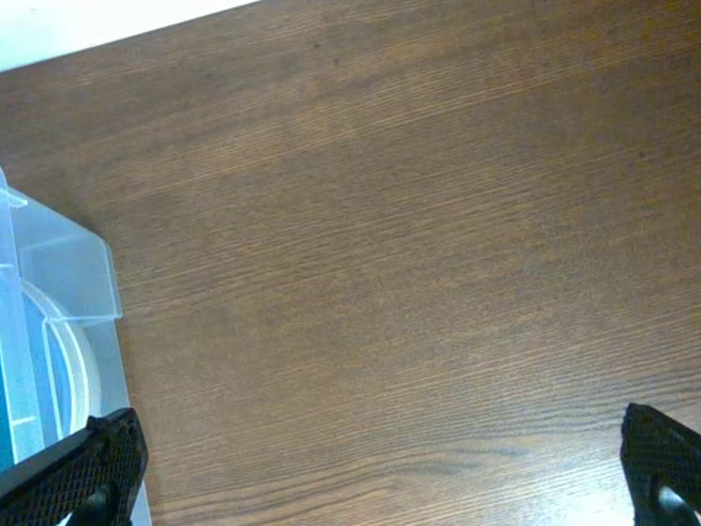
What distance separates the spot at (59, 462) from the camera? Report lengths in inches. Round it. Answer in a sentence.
In camera coordinates, the spot at (59, 462) has a depth of 3 in.
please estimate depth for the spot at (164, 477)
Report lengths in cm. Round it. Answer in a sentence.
Seen from the camera, the spot at (164, 477) lies at a depth of 36 cm.
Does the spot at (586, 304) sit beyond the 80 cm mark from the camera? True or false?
false
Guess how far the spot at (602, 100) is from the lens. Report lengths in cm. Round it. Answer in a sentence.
Measured from the camera, the spot at (602, 100) is 38 cm away.
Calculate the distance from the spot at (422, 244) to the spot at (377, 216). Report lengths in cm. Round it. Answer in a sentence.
Measured point to point, the spot at (422, 244) and the spot at (377, 216) are 4 cm apart.
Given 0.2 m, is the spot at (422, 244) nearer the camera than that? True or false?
false
